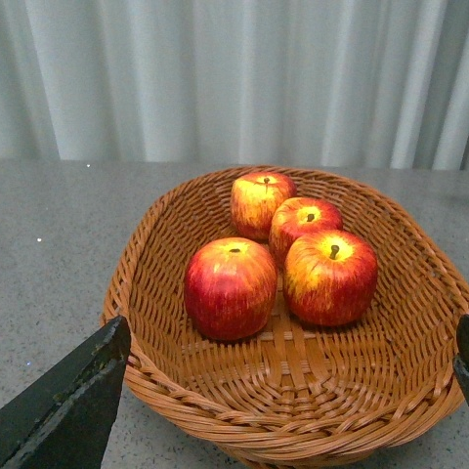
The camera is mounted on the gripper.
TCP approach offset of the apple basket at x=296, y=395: 8.8 cm
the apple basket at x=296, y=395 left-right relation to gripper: right
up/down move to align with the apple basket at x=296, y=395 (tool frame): 14.0 cm down
